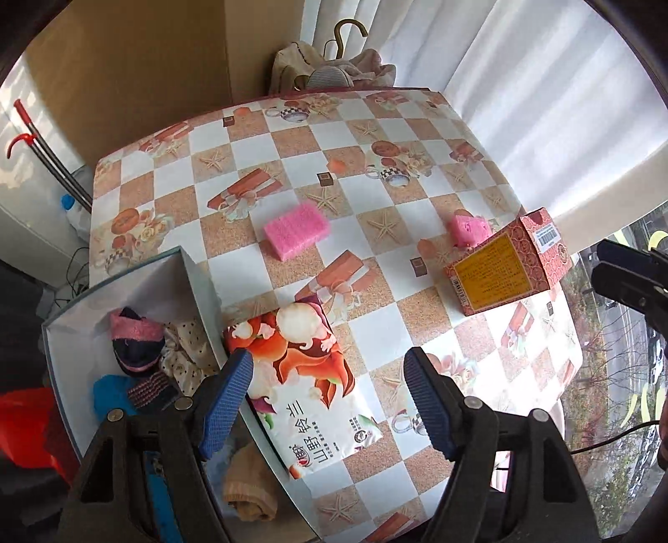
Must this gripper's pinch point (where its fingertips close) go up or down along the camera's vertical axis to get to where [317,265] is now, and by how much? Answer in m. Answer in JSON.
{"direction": "up", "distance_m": 0.058}

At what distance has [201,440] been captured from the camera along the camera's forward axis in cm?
6.0

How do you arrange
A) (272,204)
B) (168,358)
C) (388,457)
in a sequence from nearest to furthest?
(168,358) < (388,457) < (272,204)

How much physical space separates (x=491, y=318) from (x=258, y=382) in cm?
33.0

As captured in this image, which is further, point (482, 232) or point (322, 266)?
point (482, 232)

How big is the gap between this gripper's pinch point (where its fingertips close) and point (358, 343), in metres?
0.165

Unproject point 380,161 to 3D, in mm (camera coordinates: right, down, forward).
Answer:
(85, -198, 371)

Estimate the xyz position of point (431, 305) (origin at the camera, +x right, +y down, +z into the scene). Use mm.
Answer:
(135, 26, 316)

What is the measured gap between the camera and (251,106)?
1.181ft

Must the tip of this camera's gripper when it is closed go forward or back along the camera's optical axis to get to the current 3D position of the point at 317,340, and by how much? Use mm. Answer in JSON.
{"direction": "forward", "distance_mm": 88}

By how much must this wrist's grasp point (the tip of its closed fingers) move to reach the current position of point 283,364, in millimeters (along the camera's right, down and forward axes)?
(-37, 31, 76)

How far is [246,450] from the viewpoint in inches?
8.14

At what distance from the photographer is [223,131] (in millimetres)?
340

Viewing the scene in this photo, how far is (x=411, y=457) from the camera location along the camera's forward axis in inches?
10.04

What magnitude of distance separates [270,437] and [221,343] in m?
0.092

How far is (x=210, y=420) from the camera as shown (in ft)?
0.227

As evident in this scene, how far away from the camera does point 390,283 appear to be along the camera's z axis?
0.315 metres

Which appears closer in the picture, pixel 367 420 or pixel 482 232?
pixel 367 420

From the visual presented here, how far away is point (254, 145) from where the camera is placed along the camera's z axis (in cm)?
34.3

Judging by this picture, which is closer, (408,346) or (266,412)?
(266,412)

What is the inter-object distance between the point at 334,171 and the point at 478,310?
277 millimetres

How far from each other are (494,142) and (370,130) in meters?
0.305

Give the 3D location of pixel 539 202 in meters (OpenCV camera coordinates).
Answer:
(0.432, -0.169, 0.370)

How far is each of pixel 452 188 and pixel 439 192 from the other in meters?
0.036

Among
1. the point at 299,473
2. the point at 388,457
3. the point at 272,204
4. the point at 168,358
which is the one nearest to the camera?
the point at 299,473

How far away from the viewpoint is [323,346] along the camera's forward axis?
21.7 cm

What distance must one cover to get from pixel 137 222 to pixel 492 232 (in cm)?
56.1
